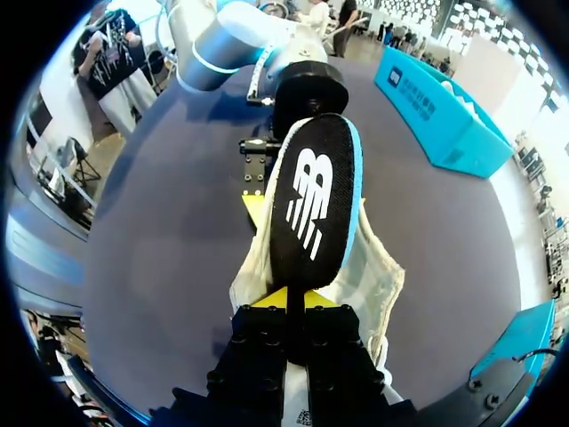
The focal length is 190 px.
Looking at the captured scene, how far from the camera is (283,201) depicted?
116 millimetres

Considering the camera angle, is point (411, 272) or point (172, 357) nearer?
point (172, 357)

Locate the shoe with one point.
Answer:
[378,271]

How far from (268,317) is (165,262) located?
0.551 feet

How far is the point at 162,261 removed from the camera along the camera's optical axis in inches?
6.91

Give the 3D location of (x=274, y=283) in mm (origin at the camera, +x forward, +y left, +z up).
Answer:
(121, 15, -44)

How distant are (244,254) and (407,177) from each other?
10.68 inches

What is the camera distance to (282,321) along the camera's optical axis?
0.078m

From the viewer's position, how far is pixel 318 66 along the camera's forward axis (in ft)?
0.403

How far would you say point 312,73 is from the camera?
0.118 metres

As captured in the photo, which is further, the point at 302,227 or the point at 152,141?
the point at 152,141

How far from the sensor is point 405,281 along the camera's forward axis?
194 millimetres

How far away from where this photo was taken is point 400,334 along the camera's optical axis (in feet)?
0.541

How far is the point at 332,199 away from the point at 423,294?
0.207 meters

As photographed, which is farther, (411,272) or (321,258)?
(411,272)

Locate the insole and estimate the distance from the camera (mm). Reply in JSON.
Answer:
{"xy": [315, 205], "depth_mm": 96}

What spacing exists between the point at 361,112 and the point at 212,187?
1.063ft

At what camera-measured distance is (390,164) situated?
0.274 m

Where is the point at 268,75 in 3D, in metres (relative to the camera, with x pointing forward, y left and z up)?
(0.194, 0.039, 0.191)
